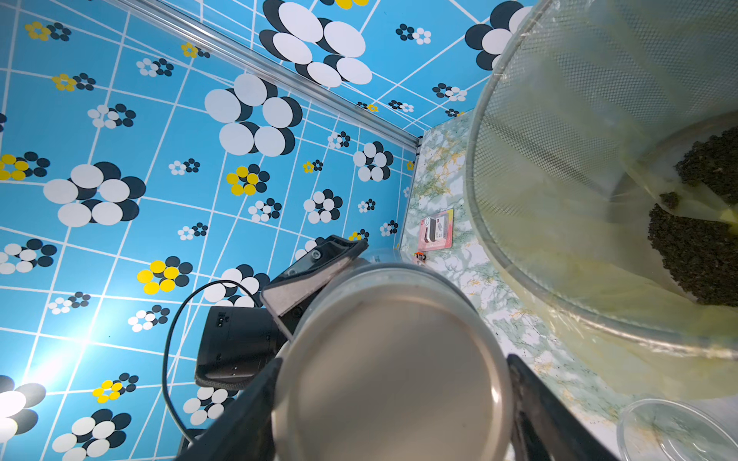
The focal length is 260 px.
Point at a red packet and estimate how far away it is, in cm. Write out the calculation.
Pixel: (436, 226)
Endpoints: (434, 249), (436, 214)
Size in pixels = sqrt((436 - 434)^2 + (249 - 214)^2) = 35 px
Real size: about 8.8 cm
Distance from the camera = focal length * real size / size in pixels = 260 * 8.8 / 35 = 65.4 cm
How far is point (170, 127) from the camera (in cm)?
62.6
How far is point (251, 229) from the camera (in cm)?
72.0
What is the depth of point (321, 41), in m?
0.591
